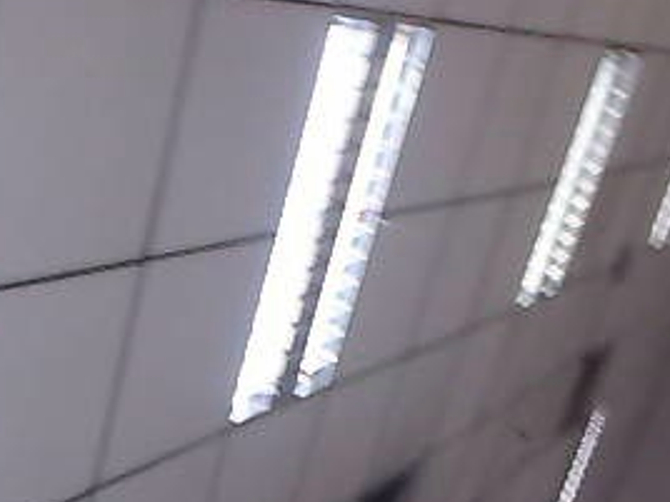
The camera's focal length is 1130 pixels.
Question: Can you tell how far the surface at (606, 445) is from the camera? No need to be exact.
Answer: 7.08 metres.

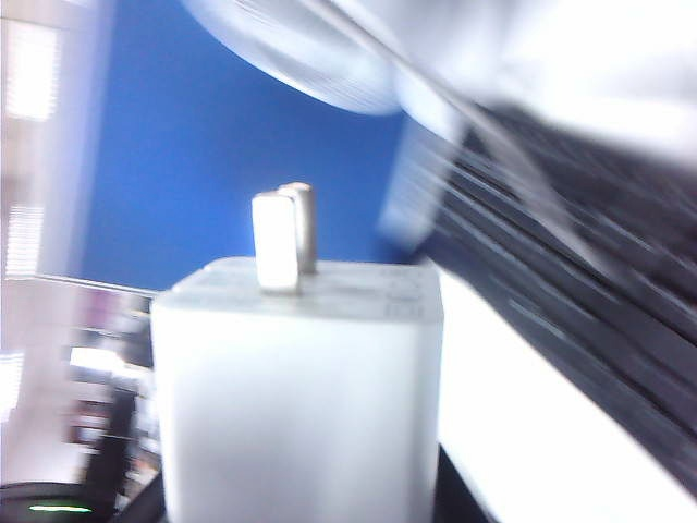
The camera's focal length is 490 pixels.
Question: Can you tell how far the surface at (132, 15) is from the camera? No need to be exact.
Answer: 0.51 metres.

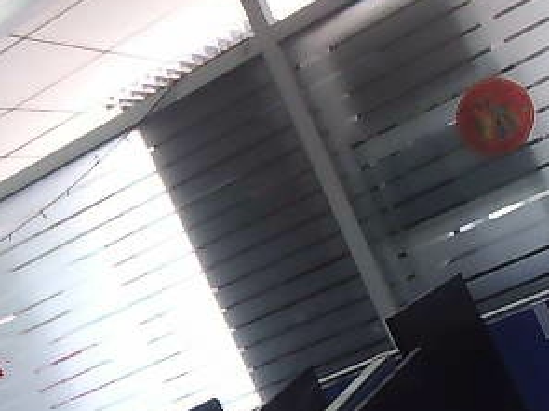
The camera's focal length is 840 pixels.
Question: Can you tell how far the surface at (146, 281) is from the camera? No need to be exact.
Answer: 2.19 metres.

